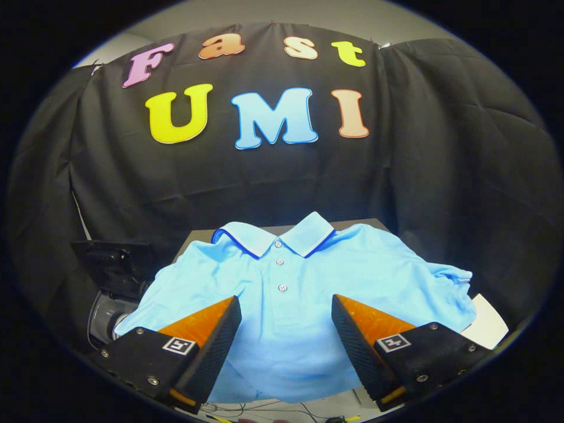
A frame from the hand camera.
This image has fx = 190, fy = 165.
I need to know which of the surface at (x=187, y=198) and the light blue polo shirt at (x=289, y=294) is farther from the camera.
The surface at (x=187, y=198)
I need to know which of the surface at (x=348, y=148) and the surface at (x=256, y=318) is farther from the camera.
The surface at (x=348, y=148)
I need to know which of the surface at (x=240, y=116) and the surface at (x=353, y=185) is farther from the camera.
The surface at (x=353, y=185)
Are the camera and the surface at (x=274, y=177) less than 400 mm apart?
No
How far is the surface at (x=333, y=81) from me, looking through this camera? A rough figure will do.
About 705 mm
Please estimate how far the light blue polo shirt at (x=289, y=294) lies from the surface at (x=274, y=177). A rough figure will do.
About 688 mm
